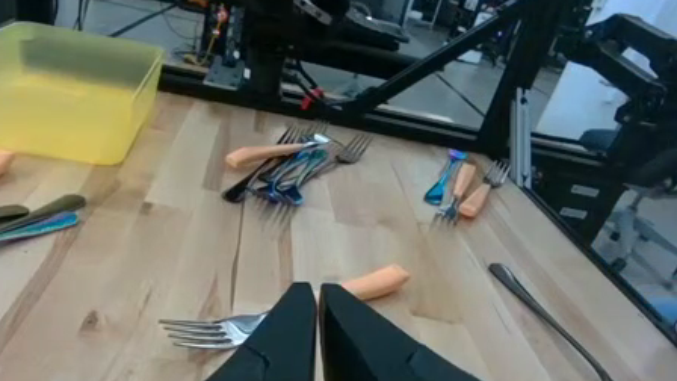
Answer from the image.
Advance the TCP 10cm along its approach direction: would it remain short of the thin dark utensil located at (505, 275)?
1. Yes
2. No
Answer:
1
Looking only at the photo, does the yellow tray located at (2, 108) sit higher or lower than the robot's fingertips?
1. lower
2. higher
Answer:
2
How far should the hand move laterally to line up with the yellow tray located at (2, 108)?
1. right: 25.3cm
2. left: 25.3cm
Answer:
2
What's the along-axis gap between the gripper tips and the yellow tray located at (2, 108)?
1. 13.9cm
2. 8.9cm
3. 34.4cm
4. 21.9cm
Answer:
3
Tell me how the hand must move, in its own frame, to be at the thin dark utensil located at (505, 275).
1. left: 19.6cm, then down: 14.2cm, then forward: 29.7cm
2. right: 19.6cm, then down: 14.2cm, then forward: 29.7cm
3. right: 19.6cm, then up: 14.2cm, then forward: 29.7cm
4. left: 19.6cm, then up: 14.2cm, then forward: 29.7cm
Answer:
2
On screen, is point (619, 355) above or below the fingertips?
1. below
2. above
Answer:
1
